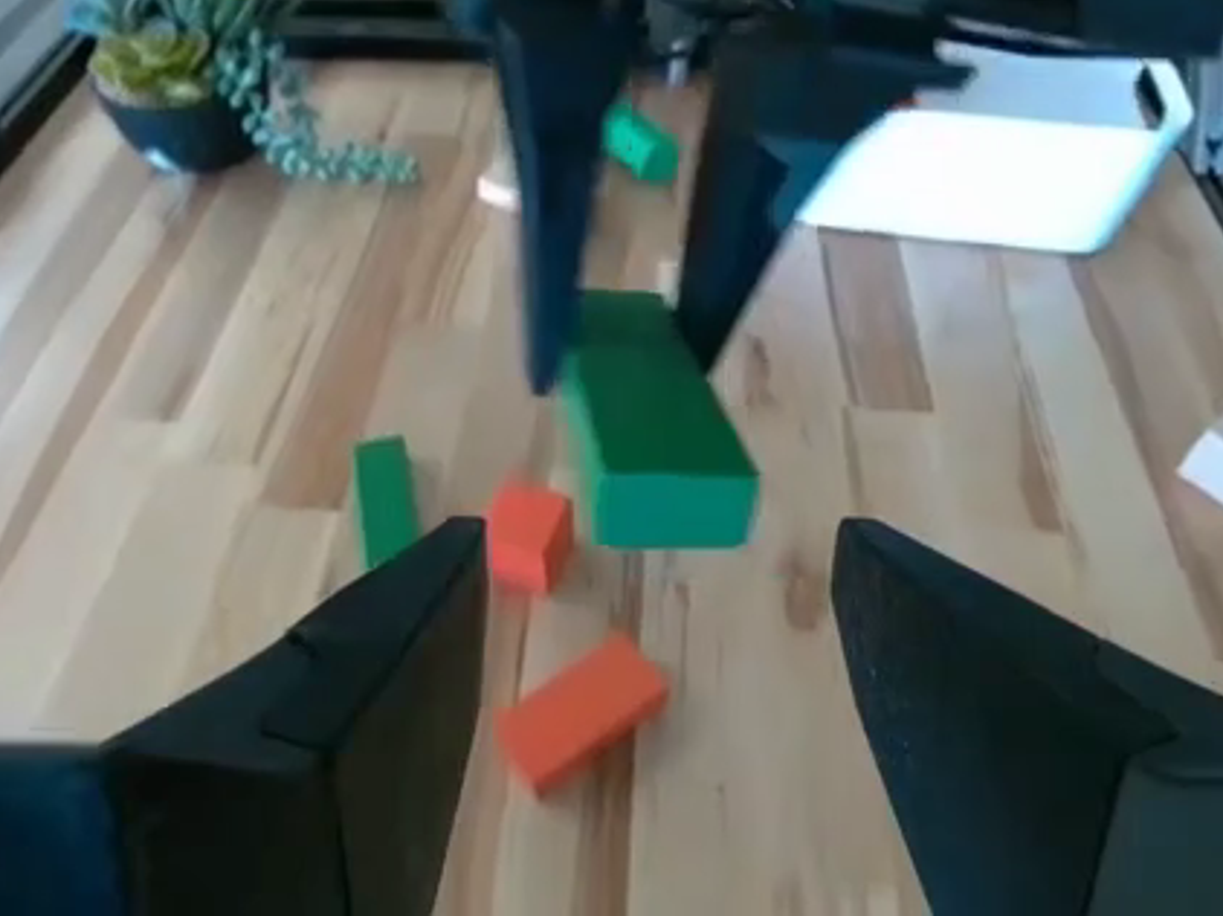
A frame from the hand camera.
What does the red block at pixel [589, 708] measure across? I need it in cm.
~2.9 centimetres
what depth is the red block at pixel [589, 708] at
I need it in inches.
~13.2 inches
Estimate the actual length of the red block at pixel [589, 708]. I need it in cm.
~6.1 centimetres
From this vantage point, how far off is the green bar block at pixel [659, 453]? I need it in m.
~0.144 metres
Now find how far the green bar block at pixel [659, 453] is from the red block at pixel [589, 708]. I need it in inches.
~8.5 inches
